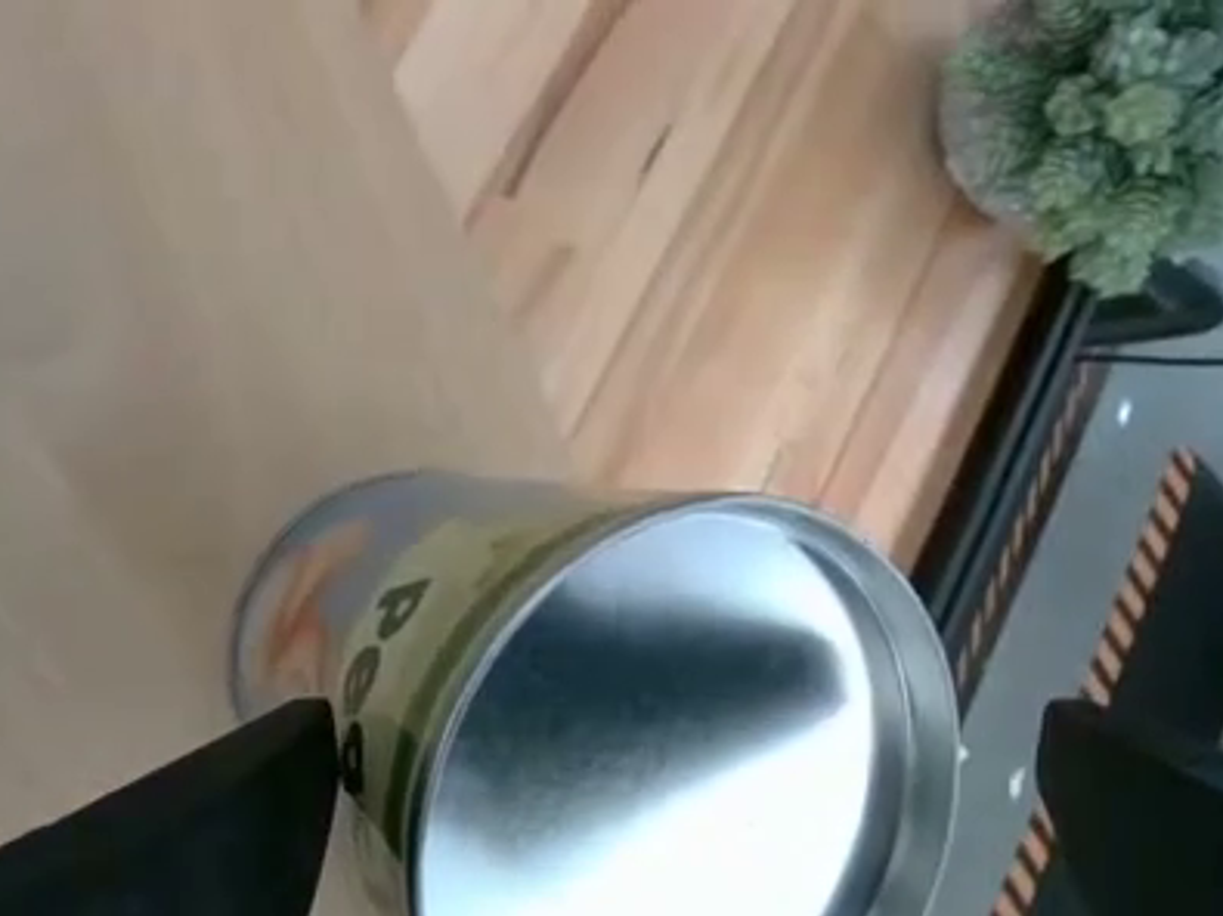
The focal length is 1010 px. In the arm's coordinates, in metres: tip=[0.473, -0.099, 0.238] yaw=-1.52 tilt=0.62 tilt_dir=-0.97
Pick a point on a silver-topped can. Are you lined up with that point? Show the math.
Silver-topped can: at (664, 812)
Where the gripper would land if lowered straight down: (661, 722)
Offset right in the picture ≈ 0.001 m
Offset up in the picture ≈ -0.011 m
Picture right, in the arm's axes = (cos(yaw), sin(yaw)) = (cos(-1.52), sin(-1.52)) = (0.051, -0.999)
Picture up, in the arm's axes = (-sin(yaw), cos(yaw)) = (0.999, 0.051)
Move = offset right × picture right + offset up × picture up = 0.001 × (0.051, -0.999) + (-0.011) × (0.999, 0.051) = (-0.011, -0.002) m
Goal = tip + move = (0.473, -0.099) + (-0.011, -0.002) = (0.462, -0.101) m
Distance to move = √((-0.011)² + (-0.002)²) = 0.011 m
Lined up (within 0.02 m)? 0.011 < 0.02, so yes
